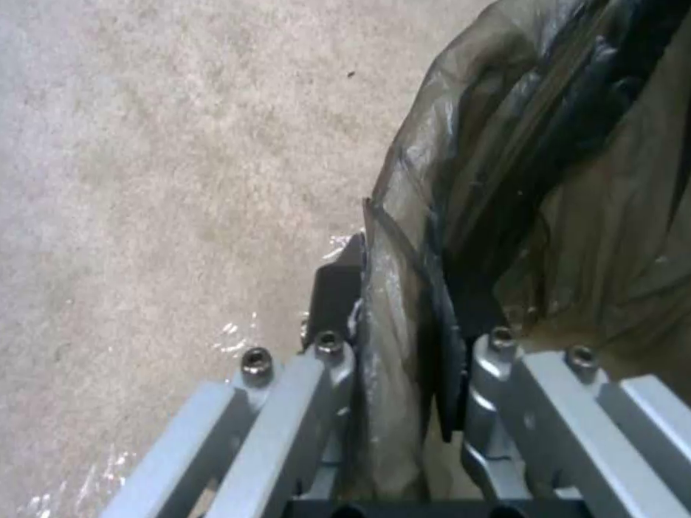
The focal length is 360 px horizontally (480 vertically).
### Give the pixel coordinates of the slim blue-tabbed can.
Not found.

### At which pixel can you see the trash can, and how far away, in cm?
x=555, y=155, 16 cm

